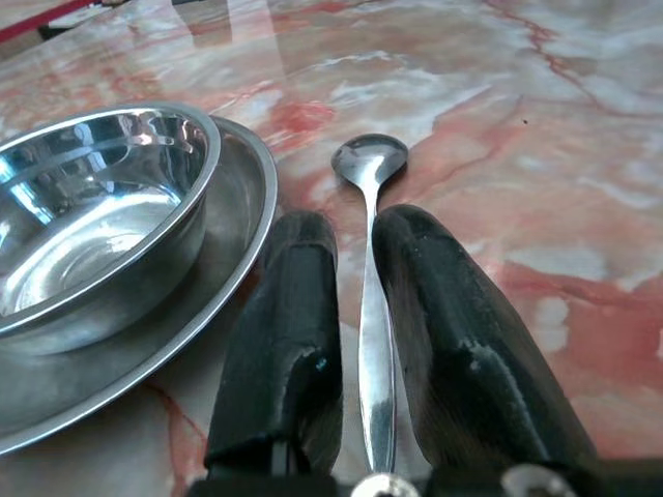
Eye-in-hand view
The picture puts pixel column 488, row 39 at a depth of 0.329 m.
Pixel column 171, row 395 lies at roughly 0.147 m from the camera.
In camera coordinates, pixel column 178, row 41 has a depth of 0.571 m.
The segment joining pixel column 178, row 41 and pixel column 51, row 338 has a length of 0.541 m.
